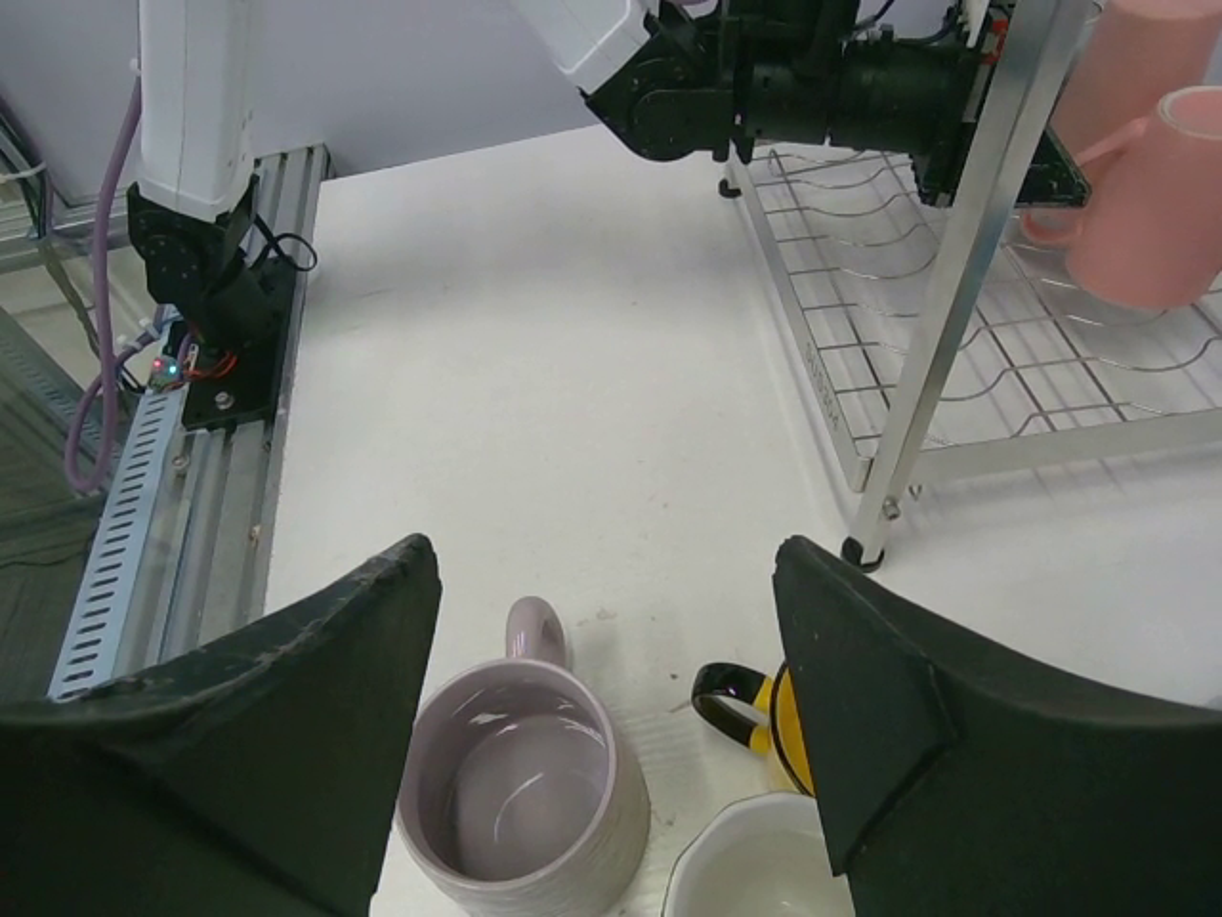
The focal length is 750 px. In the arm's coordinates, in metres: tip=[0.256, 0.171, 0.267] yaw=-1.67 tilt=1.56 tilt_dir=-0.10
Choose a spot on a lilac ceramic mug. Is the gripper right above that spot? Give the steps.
Lilac ceramic mug: pixel (524, 797)
Spot straight below the gripper: (671, 841)
Offset right in the image ≈ -0.070 m
Offset up in the image ≈ 0.021 m
Image right, in the arm's axes = (cos(yaw), sin(yaw)) = (cos(-1.67), sin(-1.67)) = (-0.099, -0.995)
Image up, in the arm's axes = (-sin(yaw), cos(yaw)) = (0.995, -0.099)
Move = offset right * image right + offset up * image up = -0.070 * (-0.099, -0.995) + 0.021 * (0.995, -0.099) = (0.028, 0.068) m
Goal = tip + move = (0.256, 0.171) + (0.028, 0.068) = (0.284, 0.239) m
Length of the move = sqrt(0.028^2 + 0.068^2) = 0.074 m
Lined up (within 0.02 m)? 0.074 >= 0.02, so no
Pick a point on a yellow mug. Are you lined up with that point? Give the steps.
Yellow mug: pixel (722, 688)
Spot straight below the gripper: (671, 841)
Offset right in the image ≈ 0.027 m
Offset up in the image ≈ 0.043 m
Image right, in the arm's axes = (cos(yaw), sin(yaw)) = (cos(-1.67), sin(-1.67)) = (-0.099, -0.995)
Image up, in the arm's axes = (-sin(yaw), cos(yaw)) = (0.995, -0.099)
Move = offset right * image right + offset up * image up = 0.027 * (-0.099, -0.995) + 0.043 * (0.995, -0.099) = (0.040, -0.031) m
Goal = tip + move = (0.256, 0.171) + (0.040, -0.031) = (0.296, 0.140) m
Length of the move = sqrt(0.040^2 + (-0.031)^2) = 0.051 m
Lined up (within 0.02 m)? 0.051 >= 0.02, so no
